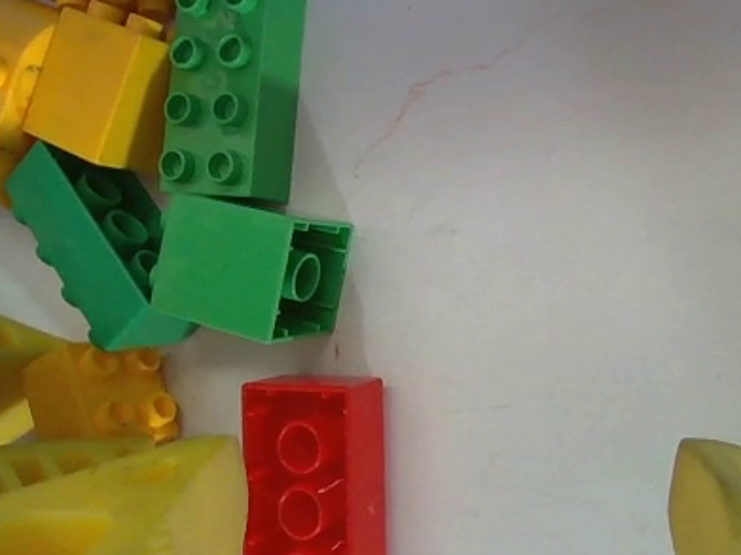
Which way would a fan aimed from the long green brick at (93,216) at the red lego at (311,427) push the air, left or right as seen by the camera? right
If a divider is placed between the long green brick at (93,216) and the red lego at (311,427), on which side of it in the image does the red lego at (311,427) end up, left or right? right
